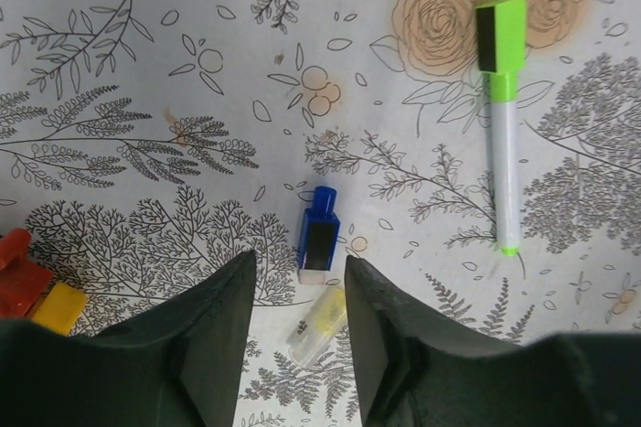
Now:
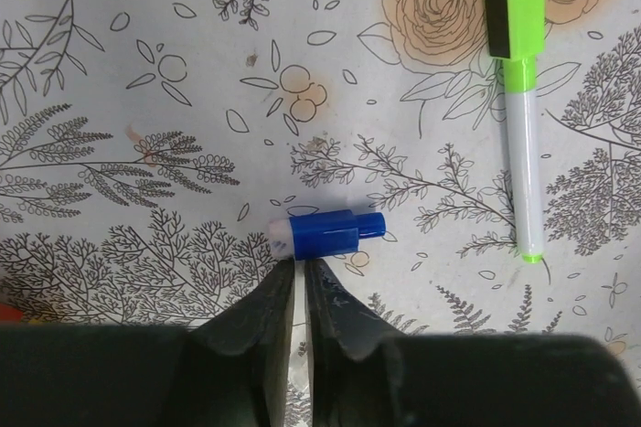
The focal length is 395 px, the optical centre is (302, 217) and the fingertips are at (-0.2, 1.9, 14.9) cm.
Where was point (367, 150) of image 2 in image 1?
[371, 145]
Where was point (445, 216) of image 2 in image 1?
[436, 209]
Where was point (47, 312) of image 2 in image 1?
[71, 277]
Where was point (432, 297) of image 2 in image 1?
[421, 284]
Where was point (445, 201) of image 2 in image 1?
[436, 195]
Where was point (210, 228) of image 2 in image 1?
[229, 206]
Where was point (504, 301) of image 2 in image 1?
[484, 292]
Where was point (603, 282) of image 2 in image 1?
[570, 279]
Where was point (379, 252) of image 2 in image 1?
[376, 239]
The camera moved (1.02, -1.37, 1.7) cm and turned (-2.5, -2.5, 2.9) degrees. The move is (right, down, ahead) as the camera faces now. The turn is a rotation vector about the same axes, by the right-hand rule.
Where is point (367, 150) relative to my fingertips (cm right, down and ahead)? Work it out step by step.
In image 1: (371, 145)
Lens distortion: small
Corrected for the turn = (371, 145) rotated by (2.5, 2.5, -2.9) degrees = (385, 122)
Disparity in y = 122 - 150 = -28 px
Pixels from centre = 122 - 217 = -95 px
Depth = (focal length * move down - pixels from centre * move ahead) / disparity = (395 * (-1.37) - (-95) * 1.7) / (-28) = (-541.15 - (-161.5)) / (-28) = -379.65 / (-28) = 13.6 cm
Right of the camera = (x - centre x) * depth / focal length = (367 - 302) * 13.6 / 395 = 2.2 cm
Down from the camera = (y - centre y) * depth / focal length = (150 - 217) * 13.6 / 395 = -2.3 cm
Offset = (right, down, depth) - fingertips = (2.2, -2.3, 13.6) - (-0.2, 1.9, 14.9) = (2.4, -4.2, -1.3) cm
Between the fingers? no
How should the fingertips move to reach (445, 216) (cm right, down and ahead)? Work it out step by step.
In image 1: (436, 209)
Lens distortion: small
Corrected for the turn = (436, 209) rotated by (2.5, 2.5, -2.9) degrees = (455, 184)
Disparity in y = 184 - 216 = -32 px
Pixels from centre = 184 - 217 = -33 px
Depth = (focal length * move down - pixels from centre * move ahead) / disparity = (395 * (-1.37) - (-33) * 1.7) / (-32) = (-541.15 - (-56.1)) / (-32) = -485.05 / (-32) = 15.2 cm
Right of the camera = (x - centre x) * depth / focal length = (445 - 302) * 15.2 / 395 = 5.5 cm
Down from the camera = (y - centre y) * depth / focal length = (216 - 217) * 15.2 / 395 = 0.0 cm
Offset = (right, down, depth) - fingertips = (5.5, 0.0, 15.2) - (-0.2, 1.9, 14.9) = (5.7, -1.9, 0.3) cm
Between the fingers? no
